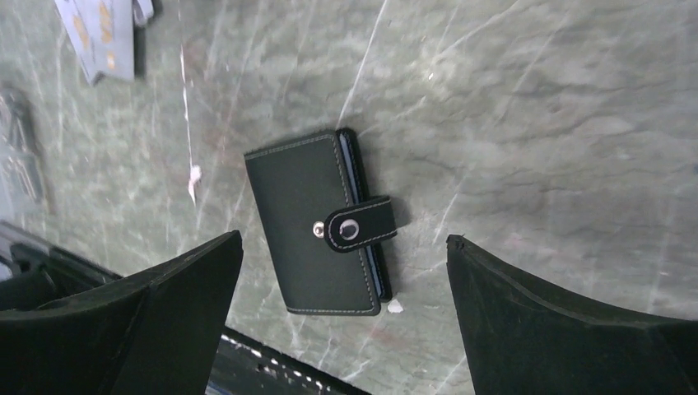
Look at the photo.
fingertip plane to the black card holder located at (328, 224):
17 mm.
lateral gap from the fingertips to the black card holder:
Left 7 mm.
